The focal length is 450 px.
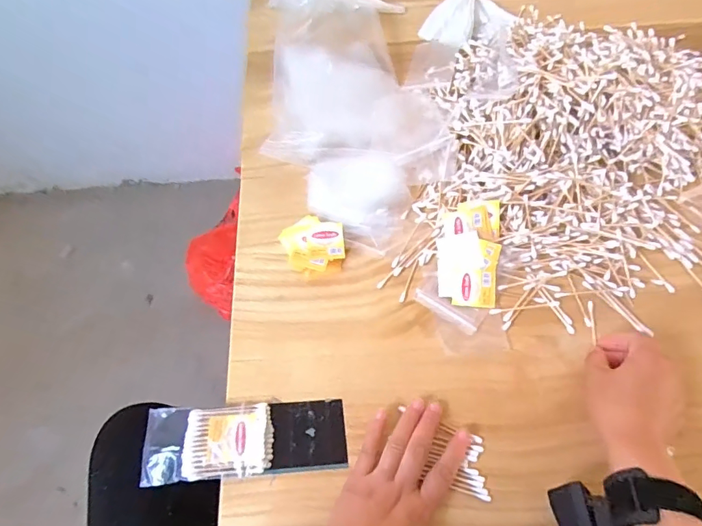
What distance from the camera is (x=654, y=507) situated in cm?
28.6

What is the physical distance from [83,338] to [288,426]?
2.853 ft

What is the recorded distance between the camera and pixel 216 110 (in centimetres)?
139.1

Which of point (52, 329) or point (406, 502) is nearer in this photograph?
point (406, 502)

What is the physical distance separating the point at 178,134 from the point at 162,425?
3.828 feet

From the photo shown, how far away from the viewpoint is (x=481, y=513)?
0.382 metres

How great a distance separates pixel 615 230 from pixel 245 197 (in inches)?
16.10

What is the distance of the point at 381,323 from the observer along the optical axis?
46.0 cm

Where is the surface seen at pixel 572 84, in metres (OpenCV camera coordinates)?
(0.248, -0.200, 0.505)

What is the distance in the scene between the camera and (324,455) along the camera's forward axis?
41.0 centimetres

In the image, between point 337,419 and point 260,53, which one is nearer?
point 337,419

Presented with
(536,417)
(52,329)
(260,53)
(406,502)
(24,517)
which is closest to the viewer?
(406,502)

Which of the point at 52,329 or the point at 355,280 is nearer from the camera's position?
the point at 355,280

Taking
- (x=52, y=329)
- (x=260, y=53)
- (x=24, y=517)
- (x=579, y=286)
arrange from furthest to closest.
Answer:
1. (x=52, y=329)
2. (x=24, y=517)
3. (x=260, y=53)
4. (x=579, y=286)

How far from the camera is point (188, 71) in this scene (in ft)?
4.181

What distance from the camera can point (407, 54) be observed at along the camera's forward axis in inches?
24.97

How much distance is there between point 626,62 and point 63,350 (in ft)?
3.921

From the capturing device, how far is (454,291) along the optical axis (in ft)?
1.534

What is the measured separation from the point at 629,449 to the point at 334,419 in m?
0.238

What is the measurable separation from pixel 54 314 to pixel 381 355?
3.192 ft

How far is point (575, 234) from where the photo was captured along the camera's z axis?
48.3 centimetres

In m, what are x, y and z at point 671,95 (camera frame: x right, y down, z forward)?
(0.352, -0.185, 0.496)

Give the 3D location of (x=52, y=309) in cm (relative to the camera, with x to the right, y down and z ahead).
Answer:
(-71.5, 11.1, 108.1)
